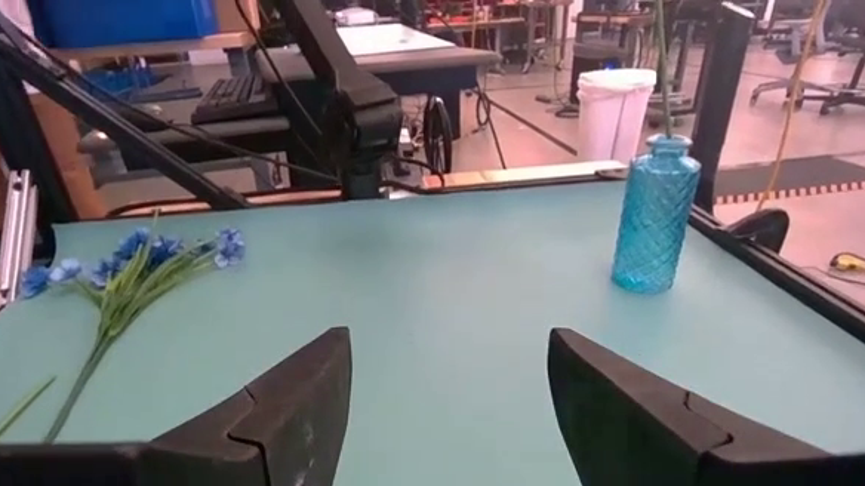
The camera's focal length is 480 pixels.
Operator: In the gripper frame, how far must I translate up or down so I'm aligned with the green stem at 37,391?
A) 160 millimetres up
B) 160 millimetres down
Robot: B
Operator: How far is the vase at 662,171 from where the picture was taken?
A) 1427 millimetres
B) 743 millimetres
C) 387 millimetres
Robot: C
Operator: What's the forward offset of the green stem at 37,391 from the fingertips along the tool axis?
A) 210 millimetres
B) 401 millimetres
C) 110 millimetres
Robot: A
